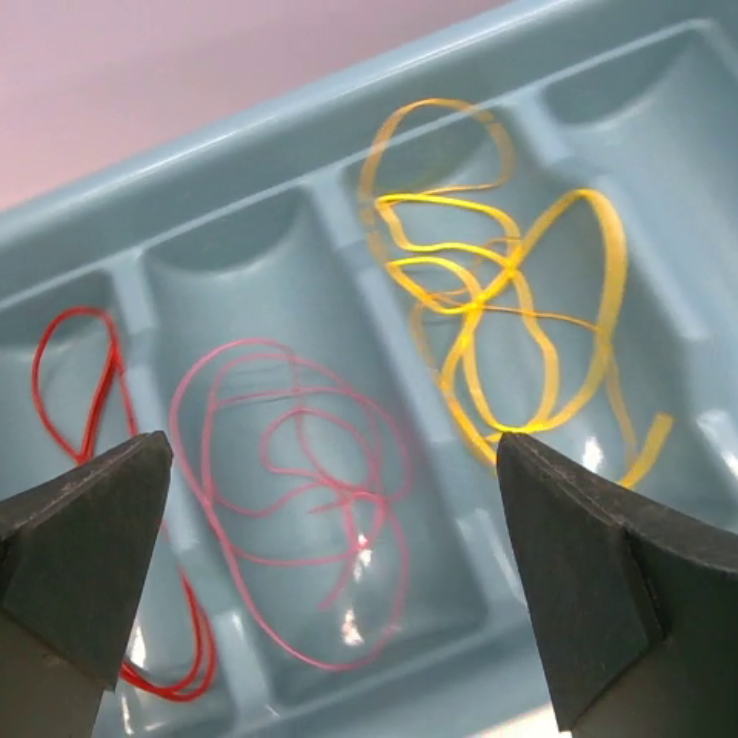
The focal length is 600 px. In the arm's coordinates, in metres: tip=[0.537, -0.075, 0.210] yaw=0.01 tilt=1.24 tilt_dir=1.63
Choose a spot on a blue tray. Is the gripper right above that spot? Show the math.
Blue tray: pixel (695, 111)
Spot straight below the gripper: (389, 524)
Offset right in the picture ≈ 0.188 m
Offset up in the picture ≈ 0.232 m
Picture right, in the arm's axes = (cos(yaw), sin(yaw)) = (cos(0.01), sin(0.01)) = (1.000, 0.010)
Picture up, in the arm's axes = (-sin(yaw), cos(yaw)) = (-0.010, 1.000)
Move = offset right × picture right + offset up × picture up = 0.188 × (1.000, 0.010) + 0.232 × (-0.010, 1.000) = (0.186, 0.234) m
Target = tip + move = (0.537, -0.075) + (0.186, 0.234) = (0.723, 0.159) m
Length of the move = √(0.186² + 0.234²) = 0.299 m
Lined up (within 0.02 m)? 0.299 ≥ 0.02, so no
